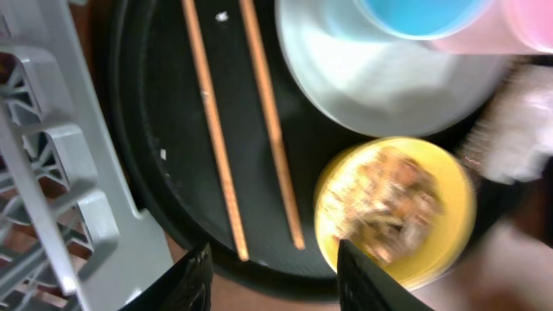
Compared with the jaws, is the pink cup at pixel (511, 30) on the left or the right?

Right.

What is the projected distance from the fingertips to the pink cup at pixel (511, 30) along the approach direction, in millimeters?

90 millimeters.

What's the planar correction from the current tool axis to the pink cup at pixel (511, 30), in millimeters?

Right: 124 millimeters / up: 67 millimeters.

